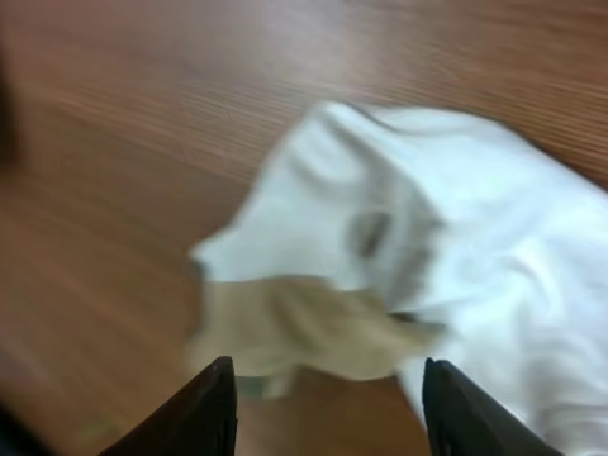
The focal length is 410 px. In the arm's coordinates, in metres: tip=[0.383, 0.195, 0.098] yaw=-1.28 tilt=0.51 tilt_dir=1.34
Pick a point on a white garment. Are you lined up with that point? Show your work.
White garment: at (598, 335)
Where the gripper would land: (435, 272)
Error right in the picture ≈ 0.063 m
Error up in the picture ≈ -0.017 m
Picture right, in the arm's axes = (cos(yaw), sin(yaw)) = (cos(-1.28), sin(-1.28)) = (0.287, -0.958)
Picture up, in the arm's axes = (-sin(yaw), cos(yaw)) = (0.958, 0.287)
Move = error right × picture right + error up × picture up = 0.063 × (0.287, -0.958) + (-0.017) × (0.958, 0.287) = (0.002, -0.065) m
Goal = tip + move = (0.383, 0.195) + (0.002, -0.065) = (0.385, 0.130) m
Distance to move = √(0.002² + (-0.065)²) = 0.065 m
Lined up (within 0.02 m)? 0.065 ≥ 0.02, so no
